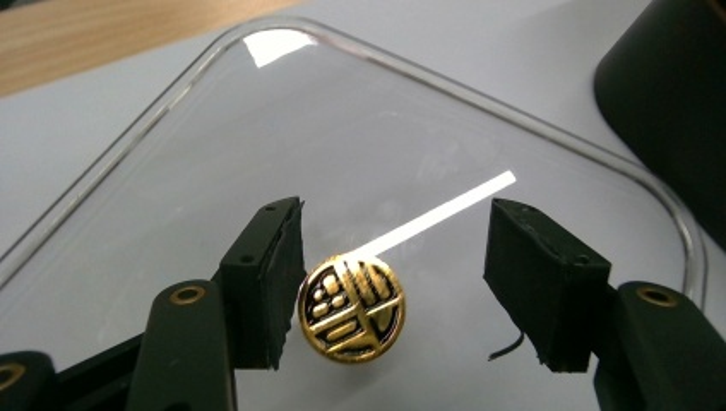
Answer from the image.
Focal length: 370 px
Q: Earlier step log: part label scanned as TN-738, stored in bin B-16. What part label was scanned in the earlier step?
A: The part label scanned was TN-738.
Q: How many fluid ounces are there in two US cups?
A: 16 fluid ounces
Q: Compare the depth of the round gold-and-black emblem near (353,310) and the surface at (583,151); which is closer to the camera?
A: The round gold-and-black emblem near (353,310)
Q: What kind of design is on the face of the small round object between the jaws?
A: Raised lines and dots in divided sections
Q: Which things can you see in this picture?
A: Gripper jaws, a round button-like piece, a rimmed see-through surface, a dark object at the upper right, and a tabletop
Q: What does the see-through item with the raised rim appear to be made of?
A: Clear plastic
